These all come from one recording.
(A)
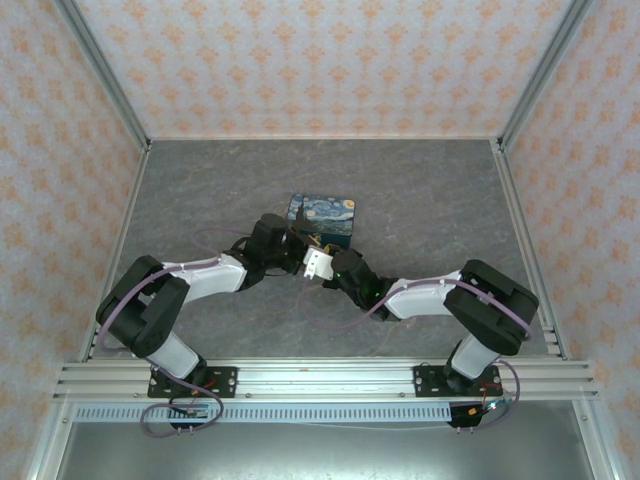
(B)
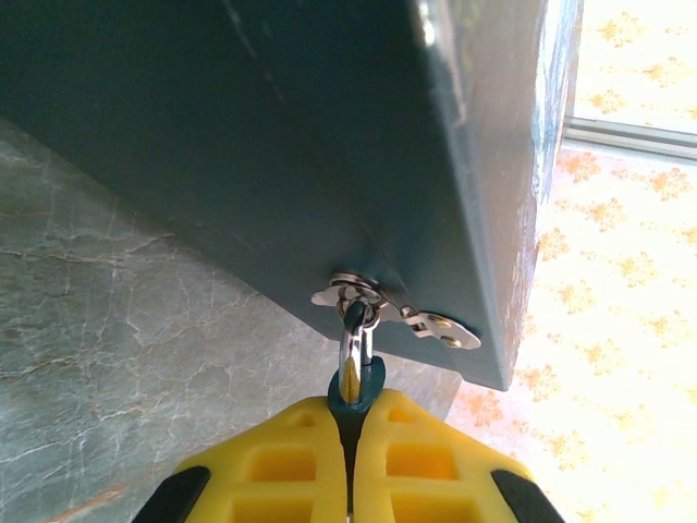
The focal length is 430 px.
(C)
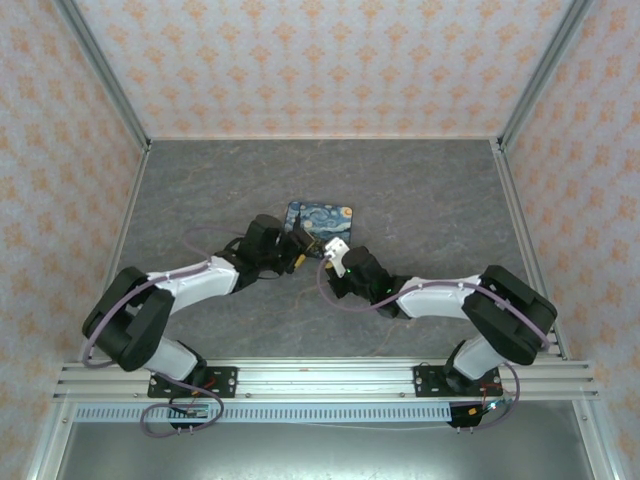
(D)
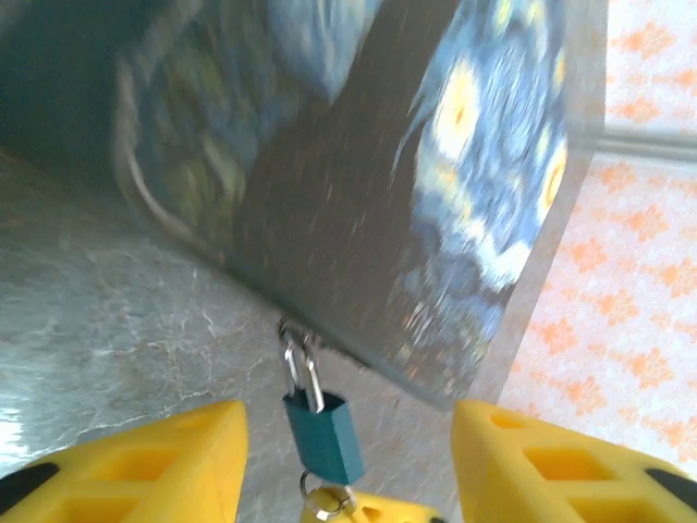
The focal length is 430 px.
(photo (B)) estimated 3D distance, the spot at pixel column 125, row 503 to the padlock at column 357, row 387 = 12.2 cm
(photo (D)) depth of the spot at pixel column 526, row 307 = 58.0 cm
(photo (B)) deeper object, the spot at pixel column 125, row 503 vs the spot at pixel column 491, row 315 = the spot at pixel column 125, row 503
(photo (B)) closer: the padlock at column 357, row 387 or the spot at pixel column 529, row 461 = the padlock at column 357, row 387
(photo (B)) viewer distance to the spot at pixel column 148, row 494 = 16.0 cm
